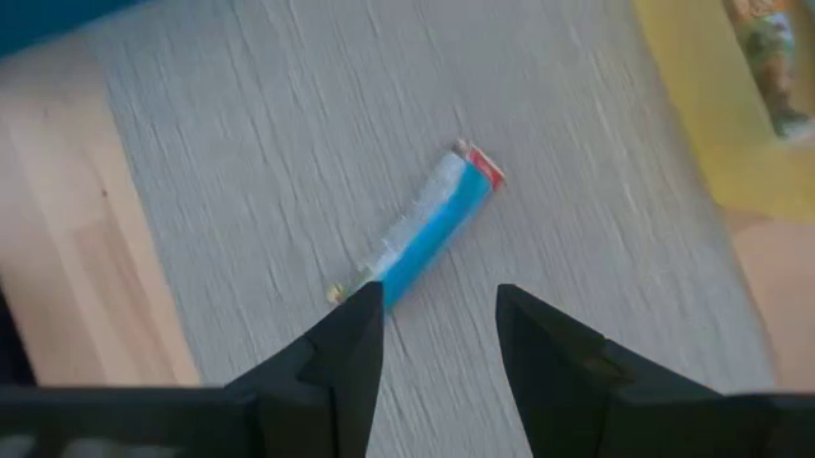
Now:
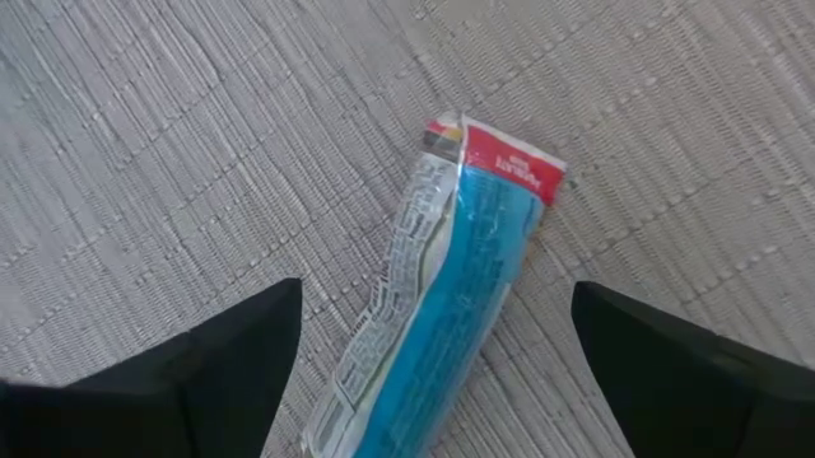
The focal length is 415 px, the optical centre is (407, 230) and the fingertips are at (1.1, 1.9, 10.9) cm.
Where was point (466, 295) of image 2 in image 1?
[454, 212]
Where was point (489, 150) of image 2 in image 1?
[477, 159]
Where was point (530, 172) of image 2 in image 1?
[491, 173]
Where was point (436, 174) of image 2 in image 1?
[455, 162]
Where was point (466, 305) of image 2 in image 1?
[453, 216]
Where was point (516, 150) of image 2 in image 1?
[488, 163]
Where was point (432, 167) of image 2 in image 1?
[454, 158]
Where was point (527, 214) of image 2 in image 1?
[486, 189]
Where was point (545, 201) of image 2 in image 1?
[493, 187]
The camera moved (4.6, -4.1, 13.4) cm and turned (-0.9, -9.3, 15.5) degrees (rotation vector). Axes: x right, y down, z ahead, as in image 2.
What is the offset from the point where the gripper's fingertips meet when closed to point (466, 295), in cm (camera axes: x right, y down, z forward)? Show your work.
In image 1: (454, 212)
Lens distortion: small
Corrected for the turn = (454, 212) rotated by (0.9, 9.3, -15.5) degrees = (516, 183)
Parallax in y = 183 - 295 = -112 px
Pixels from centre = 183 - 230 = -47 px
Depth = (focal length × move down - pixels from centre × move ahead) / parallax = (415 × (-4.1) - (-47) × 13.4) / (-112) = (-1701.5 - (-629.8)) / (-112) = -1071.7 / (-112) = 9.6 cm
Right of the camera = (x - centre x) × depth / focal length = (466 - 407) × 9.6 / 415 = 1.4 cm
Down from the camera = (y - centre y) × depth / focal length = (295 - 230) × 9.6 / 415 = 1.5 cm
Offset = (right, down, depth) - fingertips = (1.4, 1.5, 9.6) - (1.1, 1.9, 10.9) = (0.3, -0.4, -1.3) cm
Would closing now pinch that exact spot? yes
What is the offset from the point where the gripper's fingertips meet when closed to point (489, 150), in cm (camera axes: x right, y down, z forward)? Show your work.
In image 1: (477, 159)
Lens distortion: small
Corrected for the turn = (477, 159) rotated by (0.9, 9.3, -15.5) degrees = (525, 123)
Parallax in x = 525 - 489 = 36 px
Pixels from centre = 525 - 407 = 118 px
Depth = (focal length × move right - pixels from centre × move ahead) / parallax = (415 × 4.6 - 118 × 13.4) / 36 = (1909 - 1581.2) / 36 = 327.8 / 36 = 9.1 cm
Right of the camera = (x - centre x) × depth / focal length = (489 - 407) × 9.1 / 415 = 1.8 cm
Down from the camera = (y - centre y) × depth / focal length = (150 - 230) × 9.1 / 415 = -1.8 cm
Offset = (right, down, depth) - fingertips = (1.8, -1.8, 9.1) - (1.1, 1.9, 10.9) = (0.7, -3.7, -1.8) cm
Would closing now pinch that exact spot? no
